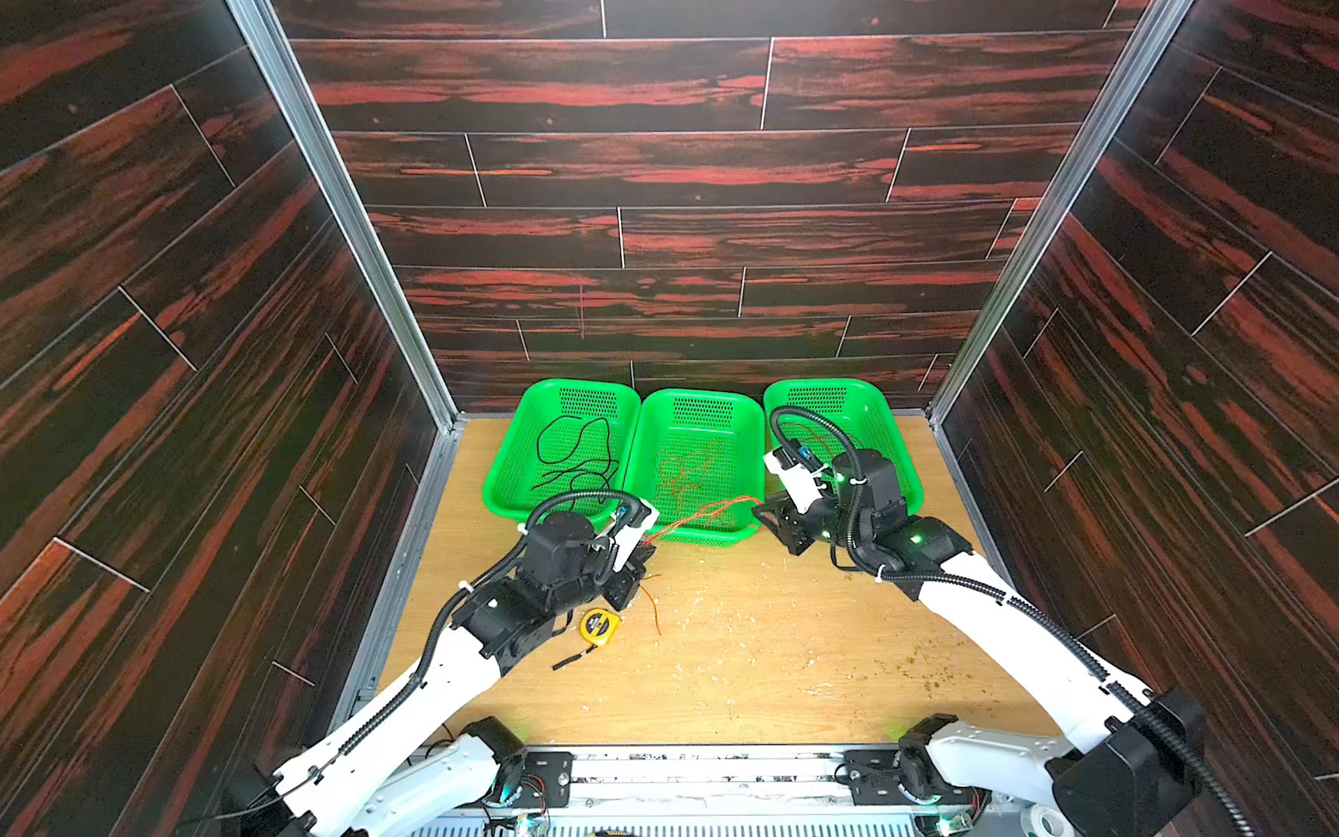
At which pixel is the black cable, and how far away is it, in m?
(575, 469), 1.120 m
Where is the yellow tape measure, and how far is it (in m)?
(599, 626), 0.885 m
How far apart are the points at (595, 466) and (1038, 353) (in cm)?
86.7
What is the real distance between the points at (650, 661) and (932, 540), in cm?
51.7
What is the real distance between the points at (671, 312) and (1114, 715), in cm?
86.5
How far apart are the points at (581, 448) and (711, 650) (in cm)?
52.7
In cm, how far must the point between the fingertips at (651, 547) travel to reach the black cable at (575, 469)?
43.1
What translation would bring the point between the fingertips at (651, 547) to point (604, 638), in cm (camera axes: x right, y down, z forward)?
-8.5, 17.7, 13.5
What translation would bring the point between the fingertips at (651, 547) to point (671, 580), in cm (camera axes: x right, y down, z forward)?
3.0, 9.6, 21.8
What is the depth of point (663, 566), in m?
0.99
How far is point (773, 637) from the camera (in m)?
0.89
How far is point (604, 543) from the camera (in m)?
0.66
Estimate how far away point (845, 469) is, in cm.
58.5
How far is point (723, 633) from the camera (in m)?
0.90
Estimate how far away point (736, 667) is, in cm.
86.1
